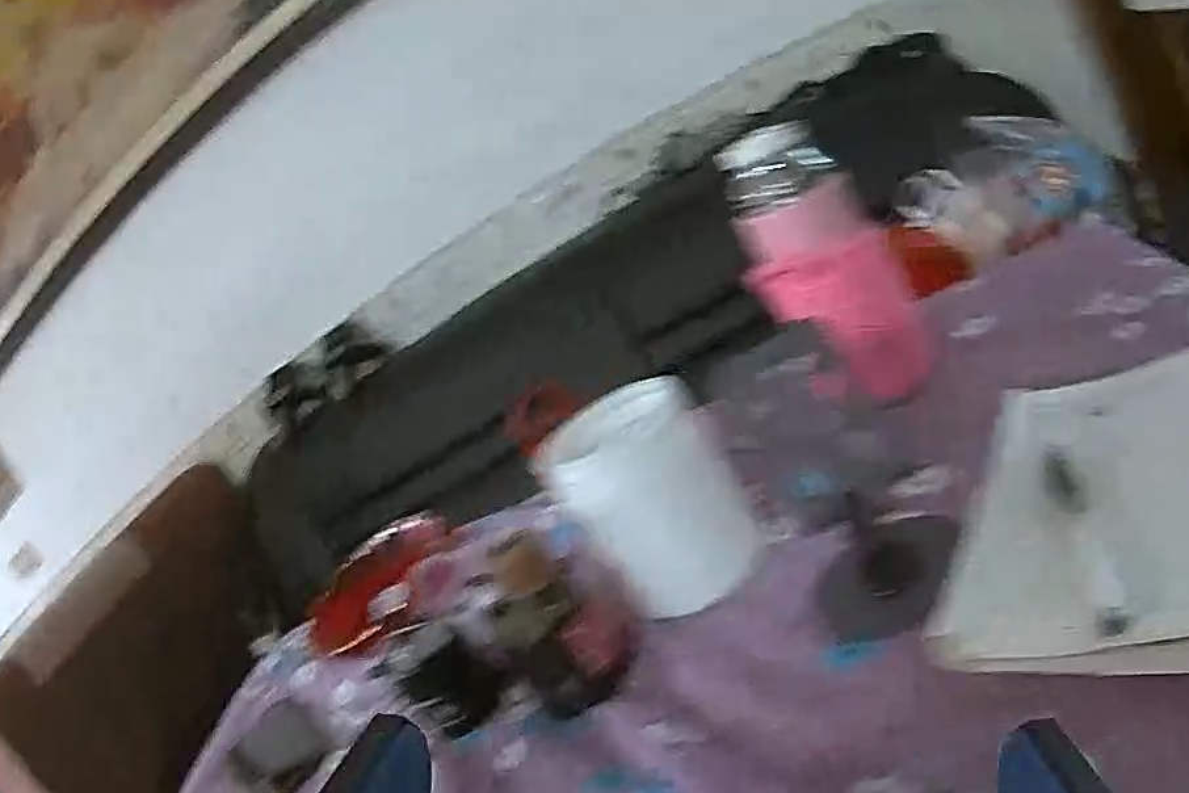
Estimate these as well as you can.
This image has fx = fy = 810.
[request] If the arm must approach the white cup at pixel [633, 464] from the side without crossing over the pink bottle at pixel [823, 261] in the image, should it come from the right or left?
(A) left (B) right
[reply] A
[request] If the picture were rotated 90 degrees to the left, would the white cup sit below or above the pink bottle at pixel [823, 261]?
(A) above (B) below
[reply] B
